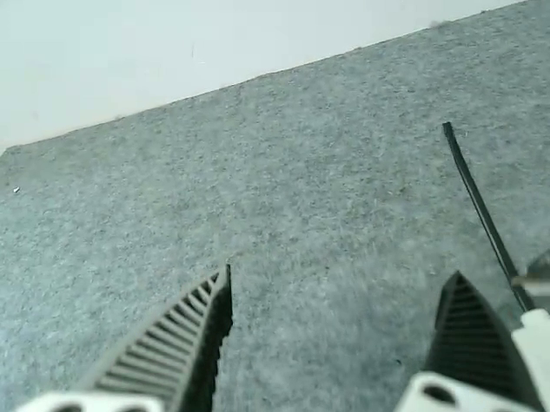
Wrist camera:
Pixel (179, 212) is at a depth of 0.332 metres.
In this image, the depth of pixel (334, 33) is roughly 0.416 metres.
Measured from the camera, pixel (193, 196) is 0.341 metres away.
